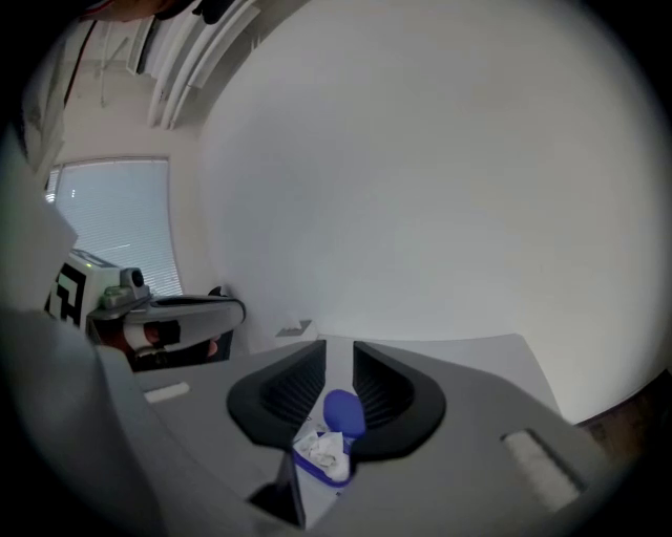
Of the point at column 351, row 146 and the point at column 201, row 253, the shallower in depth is the point at column 351, row 146.
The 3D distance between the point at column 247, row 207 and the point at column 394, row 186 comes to 65.2 cm.
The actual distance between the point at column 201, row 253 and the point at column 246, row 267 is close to 65.8 cm.
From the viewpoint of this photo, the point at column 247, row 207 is 65.7 cm away.
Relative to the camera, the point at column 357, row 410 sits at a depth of 20.9 cm.
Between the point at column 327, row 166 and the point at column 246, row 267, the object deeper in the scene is the point at column 246, row 267.
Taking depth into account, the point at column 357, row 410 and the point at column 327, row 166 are 57.8 cm apart.
